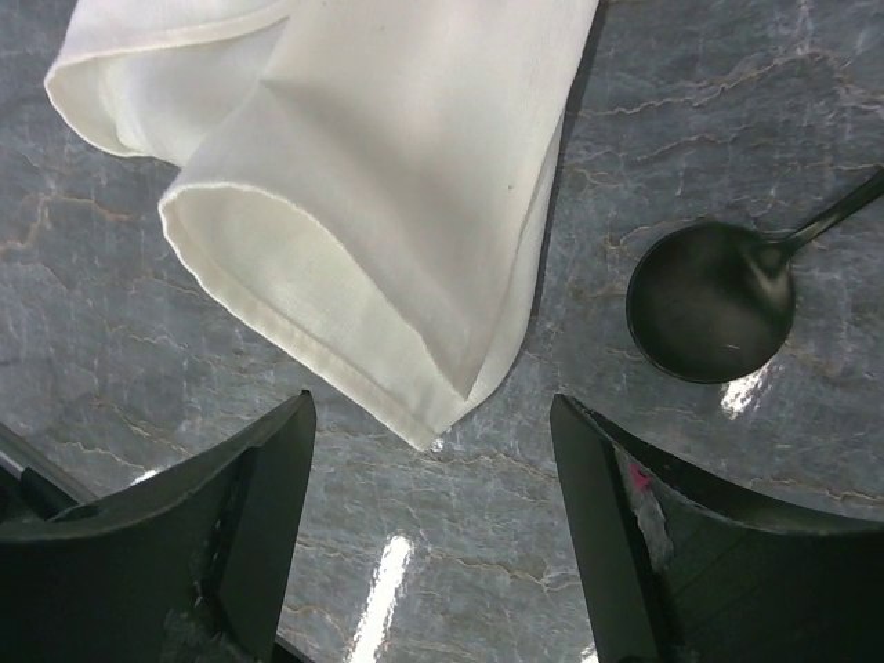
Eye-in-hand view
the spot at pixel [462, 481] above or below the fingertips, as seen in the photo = below
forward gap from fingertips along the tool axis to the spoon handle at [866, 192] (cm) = 5.1
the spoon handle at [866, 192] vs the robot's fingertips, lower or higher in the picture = higher
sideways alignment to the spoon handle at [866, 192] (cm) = right: 12.8
